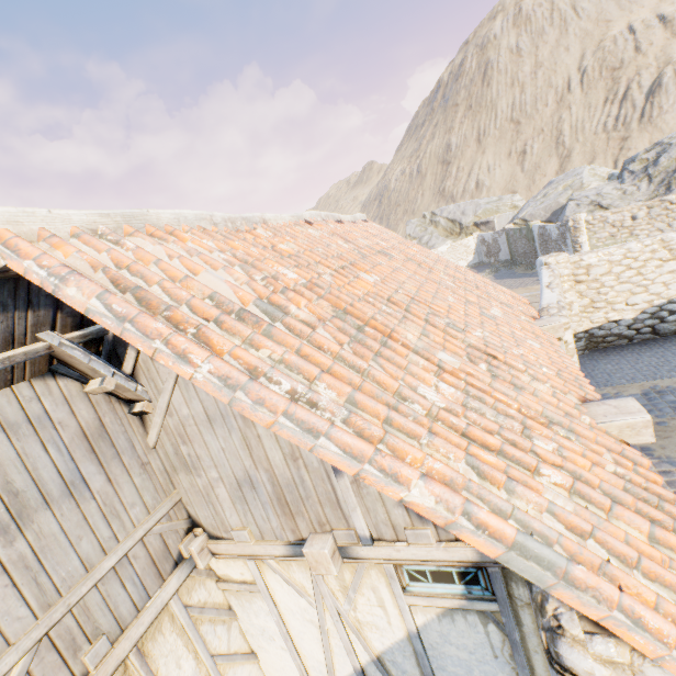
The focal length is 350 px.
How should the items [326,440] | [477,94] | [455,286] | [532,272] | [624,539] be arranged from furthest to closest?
[477,94], [532,272], [455,286], [624,539], [326,440]

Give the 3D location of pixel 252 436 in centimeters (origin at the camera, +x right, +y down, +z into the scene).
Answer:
(-67, 78, 277)

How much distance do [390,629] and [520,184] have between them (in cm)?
6167

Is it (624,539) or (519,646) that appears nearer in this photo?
(624,539)

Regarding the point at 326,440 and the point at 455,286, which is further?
the point at 455,286

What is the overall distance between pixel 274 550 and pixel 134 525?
1189 mm

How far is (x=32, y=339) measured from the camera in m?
2.34

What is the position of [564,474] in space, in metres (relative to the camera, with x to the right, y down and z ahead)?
(1.30, 0.78, 2.03)

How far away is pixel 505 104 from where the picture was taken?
6342cm

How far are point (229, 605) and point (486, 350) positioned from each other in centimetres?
385

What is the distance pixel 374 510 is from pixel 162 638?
2.34 metres

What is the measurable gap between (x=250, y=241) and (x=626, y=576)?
347cm

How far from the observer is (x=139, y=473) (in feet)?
9.99

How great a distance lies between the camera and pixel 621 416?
3.06 metres

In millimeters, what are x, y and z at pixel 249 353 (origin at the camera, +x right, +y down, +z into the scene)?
(-453, 81, 1792)

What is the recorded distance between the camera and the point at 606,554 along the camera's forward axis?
1.68 m

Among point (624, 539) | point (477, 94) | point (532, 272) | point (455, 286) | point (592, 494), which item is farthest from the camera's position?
point (477, 94)

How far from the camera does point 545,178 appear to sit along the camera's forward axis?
4964 cm

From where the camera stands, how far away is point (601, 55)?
53207 millimetres

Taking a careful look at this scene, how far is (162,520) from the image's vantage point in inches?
123

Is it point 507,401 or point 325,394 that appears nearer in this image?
point 325,394

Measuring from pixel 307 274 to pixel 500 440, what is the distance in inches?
80.4

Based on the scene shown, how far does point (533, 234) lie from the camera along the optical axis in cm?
2494
